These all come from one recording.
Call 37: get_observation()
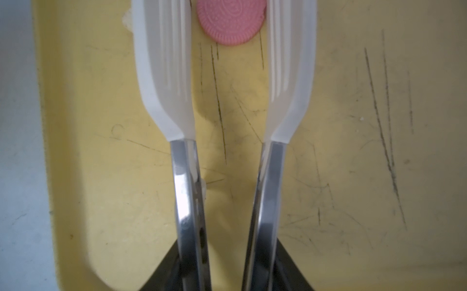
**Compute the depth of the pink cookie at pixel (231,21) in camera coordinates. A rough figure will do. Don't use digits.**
one hundred one millimetres

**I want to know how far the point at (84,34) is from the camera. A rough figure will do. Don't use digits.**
one hundred millimetres

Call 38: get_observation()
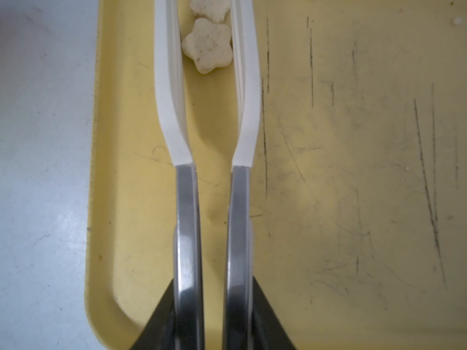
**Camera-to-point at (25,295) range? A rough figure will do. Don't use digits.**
one hundred four millimetres

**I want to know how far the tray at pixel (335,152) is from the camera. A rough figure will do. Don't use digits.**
one hundred thirty-one millimetres

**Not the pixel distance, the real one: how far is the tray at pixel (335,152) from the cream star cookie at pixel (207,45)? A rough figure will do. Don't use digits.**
one hundred millimetres

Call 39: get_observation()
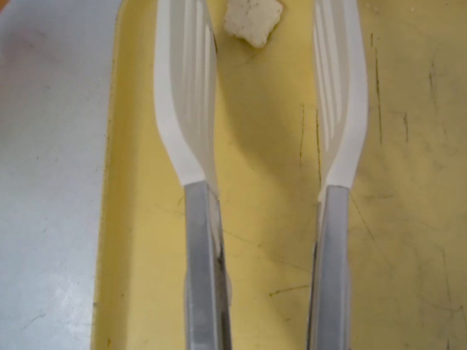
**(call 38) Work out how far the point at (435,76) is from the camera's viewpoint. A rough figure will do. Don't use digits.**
one hundred forty-two millimetres

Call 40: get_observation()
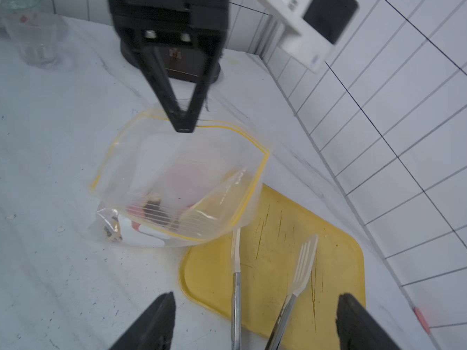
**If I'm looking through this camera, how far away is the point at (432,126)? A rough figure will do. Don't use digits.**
three hundred ninety-six millimetres

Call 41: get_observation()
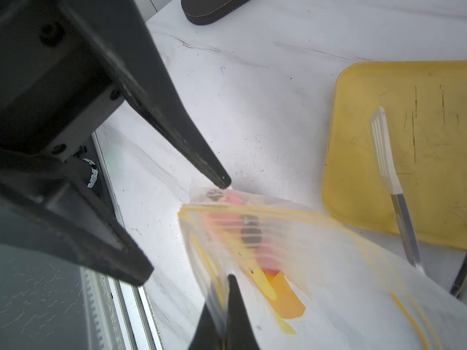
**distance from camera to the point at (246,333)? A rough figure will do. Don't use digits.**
sixty-six millimetres

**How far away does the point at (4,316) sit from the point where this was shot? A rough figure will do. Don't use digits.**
three hundred forty-three millimetres

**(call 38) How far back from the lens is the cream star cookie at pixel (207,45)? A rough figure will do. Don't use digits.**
one hundred sixteen millimetres

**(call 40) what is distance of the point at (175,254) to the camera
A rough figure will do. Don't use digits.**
three hundred thirty millimetres

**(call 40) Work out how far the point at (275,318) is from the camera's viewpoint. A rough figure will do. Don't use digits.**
three hundred twenty-seven millimetres

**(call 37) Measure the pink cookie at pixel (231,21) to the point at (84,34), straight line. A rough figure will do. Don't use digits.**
ninety millimetres

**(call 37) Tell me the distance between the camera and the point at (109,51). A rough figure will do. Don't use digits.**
one hundred one millimetres

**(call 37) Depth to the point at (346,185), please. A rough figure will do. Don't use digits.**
one hundred eight millimetres

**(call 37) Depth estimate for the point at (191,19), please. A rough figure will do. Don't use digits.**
one hundred one millimetres

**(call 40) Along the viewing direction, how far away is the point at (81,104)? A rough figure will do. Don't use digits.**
four hundred seven millimetres

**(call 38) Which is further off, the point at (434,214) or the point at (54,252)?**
the point at (434,214)

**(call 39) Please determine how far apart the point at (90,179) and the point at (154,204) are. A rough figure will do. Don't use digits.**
thirty-three millimetres

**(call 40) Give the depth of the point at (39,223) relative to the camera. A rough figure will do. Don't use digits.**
two hundred ninety-eight millimetres

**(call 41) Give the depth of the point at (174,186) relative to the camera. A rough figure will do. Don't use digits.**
three hundred twenty-seven millimetres

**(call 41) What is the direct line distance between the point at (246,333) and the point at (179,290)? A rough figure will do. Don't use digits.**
two hundred sixty millimetres

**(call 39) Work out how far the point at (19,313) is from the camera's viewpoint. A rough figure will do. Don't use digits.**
one hundred forty-two millimetres

